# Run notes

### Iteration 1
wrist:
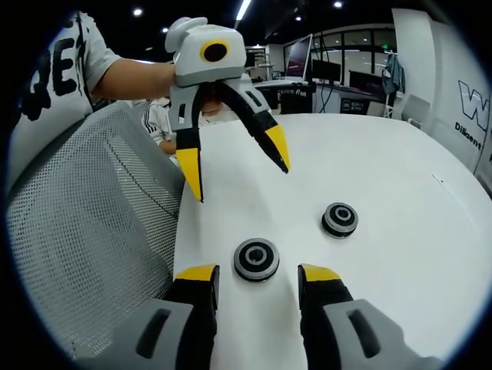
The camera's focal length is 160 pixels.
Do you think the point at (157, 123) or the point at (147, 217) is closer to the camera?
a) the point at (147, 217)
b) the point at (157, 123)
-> a)
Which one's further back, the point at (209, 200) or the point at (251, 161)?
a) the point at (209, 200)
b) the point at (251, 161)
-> b)
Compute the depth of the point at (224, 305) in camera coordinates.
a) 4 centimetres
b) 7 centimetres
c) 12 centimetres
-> c)
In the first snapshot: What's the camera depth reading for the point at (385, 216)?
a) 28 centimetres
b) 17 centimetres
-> b)

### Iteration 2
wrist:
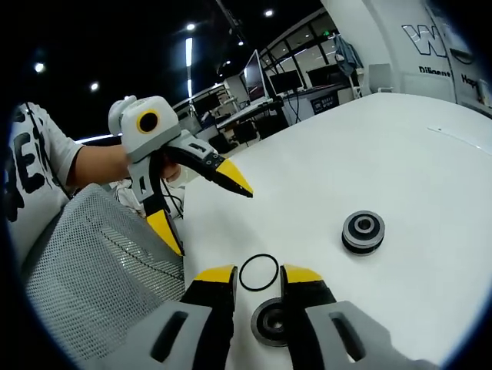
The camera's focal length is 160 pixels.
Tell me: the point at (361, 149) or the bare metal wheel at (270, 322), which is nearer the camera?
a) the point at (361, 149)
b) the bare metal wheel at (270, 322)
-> b)
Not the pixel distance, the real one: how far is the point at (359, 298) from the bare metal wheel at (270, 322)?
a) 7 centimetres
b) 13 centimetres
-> a)

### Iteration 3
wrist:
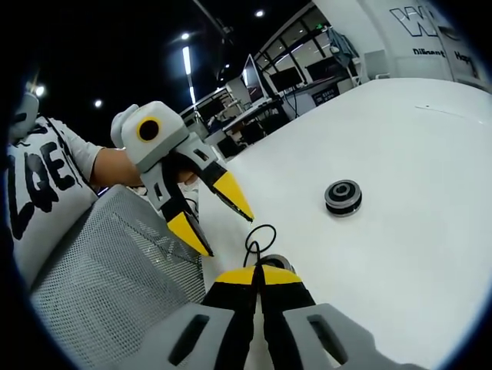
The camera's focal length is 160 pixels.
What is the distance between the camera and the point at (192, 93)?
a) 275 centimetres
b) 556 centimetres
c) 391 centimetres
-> c)

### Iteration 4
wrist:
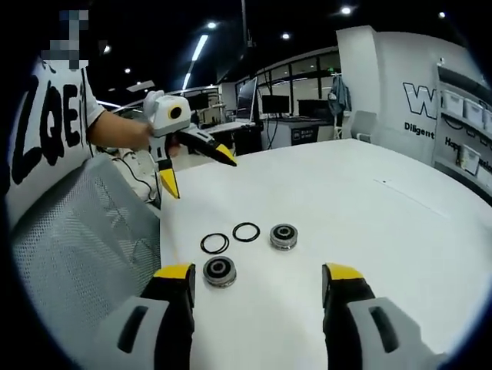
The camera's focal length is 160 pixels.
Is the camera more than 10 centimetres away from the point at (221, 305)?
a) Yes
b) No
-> a)
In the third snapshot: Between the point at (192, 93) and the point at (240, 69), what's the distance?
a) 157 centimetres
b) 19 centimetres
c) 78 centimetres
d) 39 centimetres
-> a)
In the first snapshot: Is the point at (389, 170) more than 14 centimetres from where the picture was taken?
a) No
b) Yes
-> b)
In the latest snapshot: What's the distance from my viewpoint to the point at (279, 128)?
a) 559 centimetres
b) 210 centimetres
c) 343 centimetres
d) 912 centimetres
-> b)
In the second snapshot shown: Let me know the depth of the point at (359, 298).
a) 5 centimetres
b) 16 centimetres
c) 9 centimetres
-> c)
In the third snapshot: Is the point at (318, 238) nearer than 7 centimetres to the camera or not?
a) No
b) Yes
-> a)
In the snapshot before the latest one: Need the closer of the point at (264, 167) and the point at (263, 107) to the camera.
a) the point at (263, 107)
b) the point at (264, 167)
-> b)
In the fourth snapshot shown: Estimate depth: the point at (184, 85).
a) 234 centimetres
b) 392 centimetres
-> b)
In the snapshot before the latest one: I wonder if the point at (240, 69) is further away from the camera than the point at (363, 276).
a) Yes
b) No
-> a)
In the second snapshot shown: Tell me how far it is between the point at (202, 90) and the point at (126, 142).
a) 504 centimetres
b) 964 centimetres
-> a)
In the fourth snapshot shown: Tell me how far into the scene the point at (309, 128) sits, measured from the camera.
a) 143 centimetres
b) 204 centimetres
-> b)
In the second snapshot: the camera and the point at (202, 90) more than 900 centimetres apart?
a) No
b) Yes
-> a)
